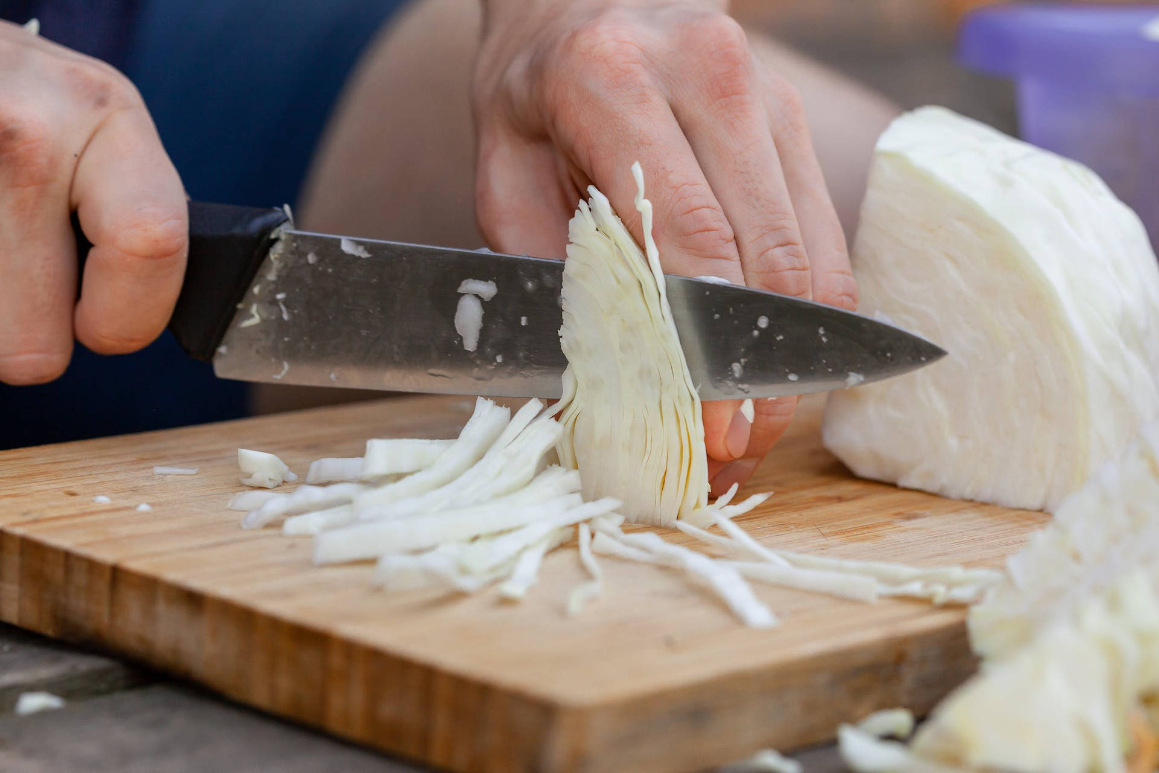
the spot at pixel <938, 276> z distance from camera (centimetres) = 52.6
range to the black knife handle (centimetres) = 51.0
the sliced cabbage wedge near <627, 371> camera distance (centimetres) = 48.3
